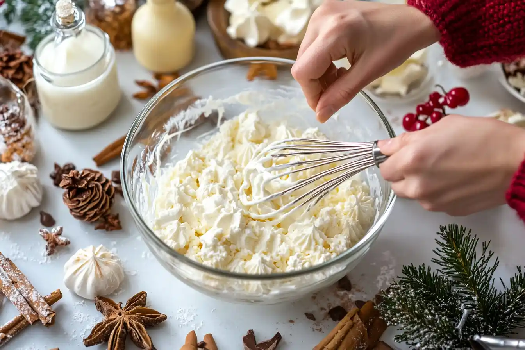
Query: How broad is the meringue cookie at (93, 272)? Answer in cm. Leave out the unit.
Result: 5.2
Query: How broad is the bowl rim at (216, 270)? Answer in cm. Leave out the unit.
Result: 21.9
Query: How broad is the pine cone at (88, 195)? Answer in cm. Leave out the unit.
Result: 4.6
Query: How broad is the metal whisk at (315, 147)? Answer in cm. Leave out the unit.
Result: 5.2
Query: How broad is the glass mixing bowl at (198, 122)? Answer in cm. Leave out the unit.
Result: 24.8
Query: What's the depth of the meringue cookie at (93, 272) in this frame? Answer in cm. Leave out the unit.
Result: 71.3
